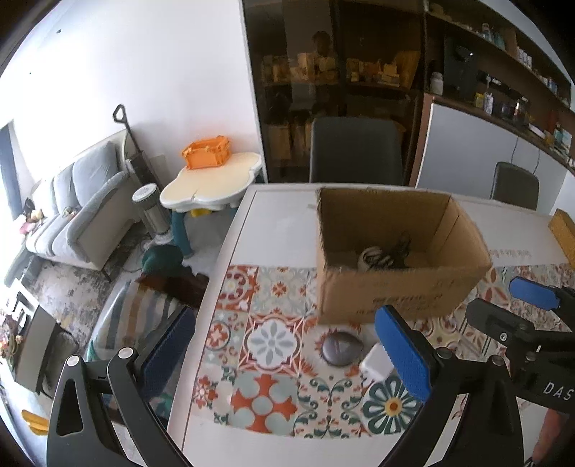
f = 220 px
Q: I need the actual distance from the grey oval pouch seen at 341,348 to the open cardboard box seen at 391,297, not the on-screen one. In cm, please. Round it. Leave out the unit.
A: 9
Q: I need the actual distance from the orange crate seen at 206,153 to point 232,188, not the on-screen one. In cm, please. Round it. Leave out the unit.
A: 38
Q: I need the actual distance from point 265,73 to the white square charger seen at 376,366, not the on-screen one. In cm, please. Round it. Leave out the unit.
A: 118
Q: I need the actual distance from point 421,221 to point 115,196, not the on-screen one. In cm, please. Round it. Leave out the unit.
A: 183
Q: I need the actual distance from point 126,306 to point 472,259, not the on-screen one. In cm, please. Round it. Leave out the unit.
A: 55
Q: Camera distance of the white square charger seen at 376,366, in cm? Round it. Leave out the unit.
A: 24
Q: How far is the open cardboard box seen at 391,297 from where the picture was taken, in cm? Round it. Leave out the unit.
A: 24
